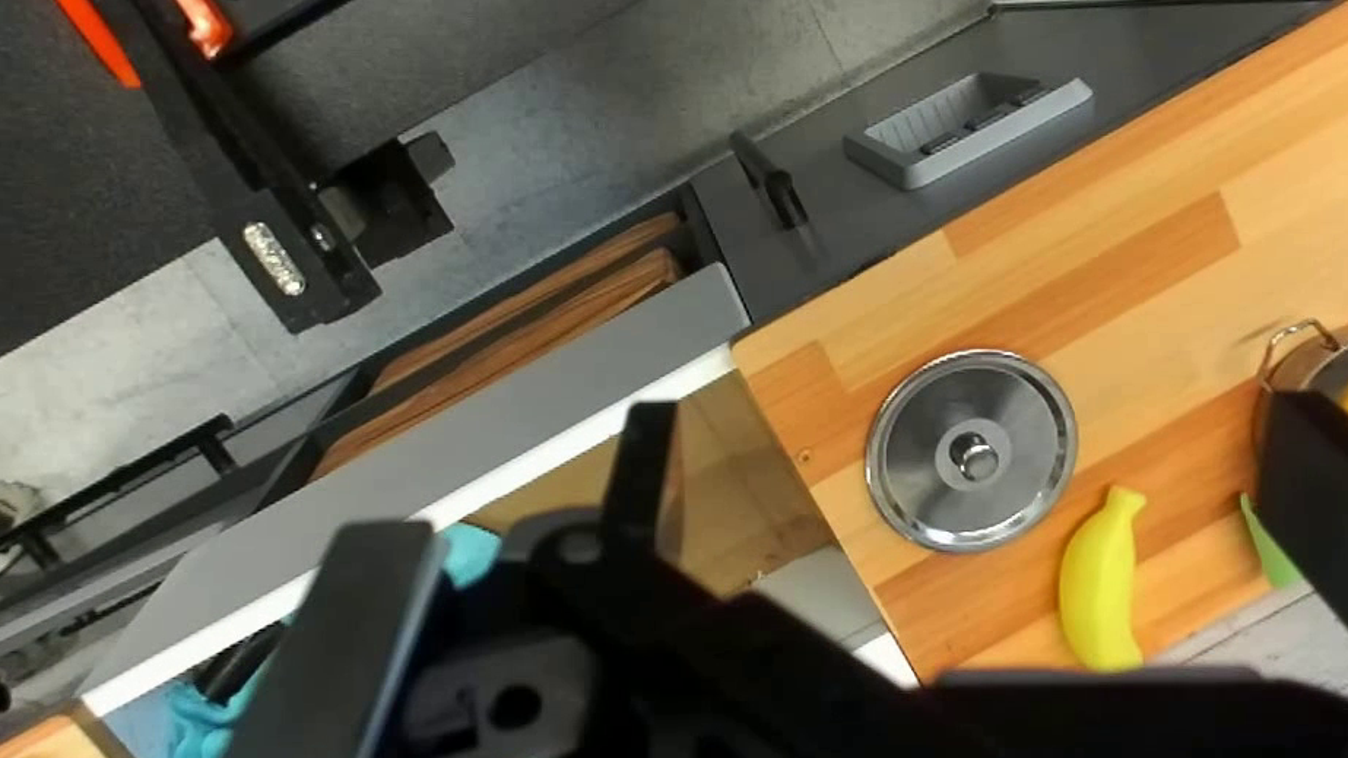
> For my lab report, what is the width of the lid at x=973, y=449? In cm, please.
The true width of the lid at x=973, y=449 is 9.3 cm.
